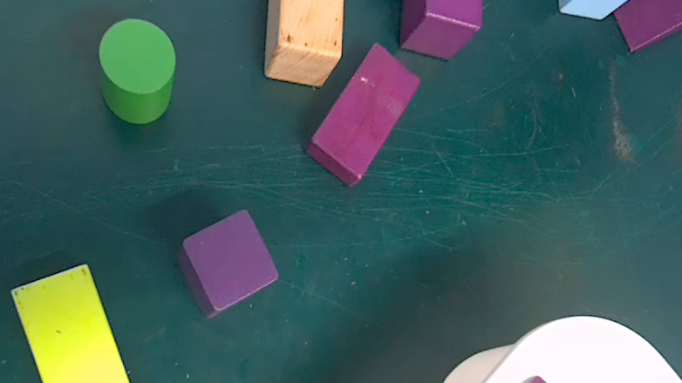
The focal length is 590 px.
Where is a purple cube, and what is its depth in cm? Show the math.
Position in the image: (358, 124)
Edges: (329, 170), (399, 61)
Apparent span = √((399 − 329)² + (170 − 61)²) = 130 px
Physical span ≈ 6.0 cm
Distance = focal length × physical span ÷ apparent span = 590 × 6.0 ÷ 130 = 27.2 cm
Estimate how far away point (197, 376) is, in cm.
25.0
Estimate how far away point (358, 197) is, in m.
0.279
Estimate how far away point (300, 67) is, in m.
0.265
